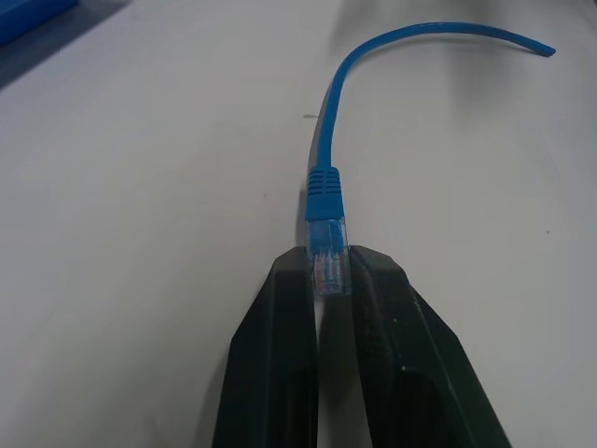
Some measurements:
<question>The spot at pixel x=396, y=310 — depth?</question>
<answer>0.068 m</answer>
<question>what is distance of the spot at pixel x=1, y=63 to the camera</question>
<answer>0.146 m</answer>
<question>Estimate the distance that separates the spot at pixel x=510, y=60 and the spot at pixel x=404, y=355.</question>
<answer>0.172 m</answer>
<question>the depth at the spot at pixel x=188, y=285?</question>
<answer>0.096 m</answer>
<question>what is distance of the spot at pixel x=510, y=60 to the camera</question>
<answer>0.173 m</answer>
<question>Depth check: which is nearer the camera, the spot at pixel x=404, y=355 or the spot at pixel x=88, y=21?</question>
<answer>The spot at pixel x=404, y=355</answer>
